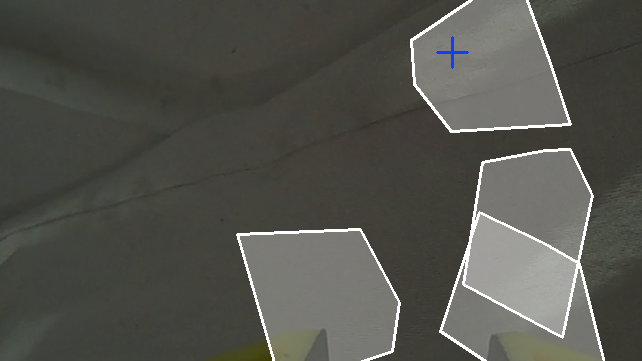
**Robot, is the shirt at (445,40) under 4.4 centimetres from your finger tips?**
no

